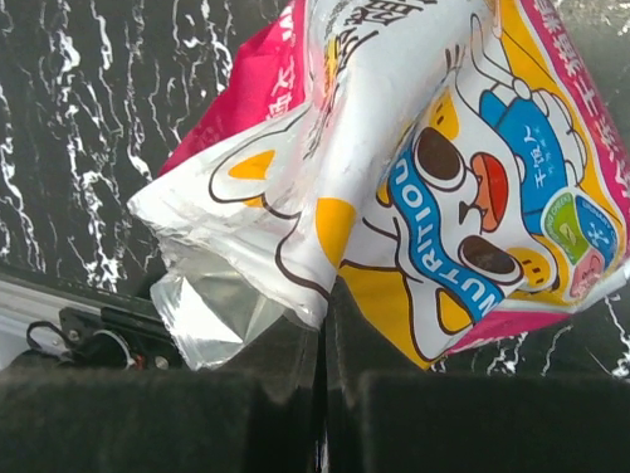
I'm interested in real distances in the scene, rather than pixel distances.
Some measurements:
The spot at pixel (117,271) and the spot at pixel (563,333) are 19.9 inches apart.
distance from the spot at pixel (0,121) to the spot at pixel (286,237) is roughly 25.2 inches
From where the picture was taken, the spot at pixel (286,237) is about 4.7 inches away.
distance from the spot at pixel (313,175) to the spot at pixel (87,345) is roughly 24.3 inches
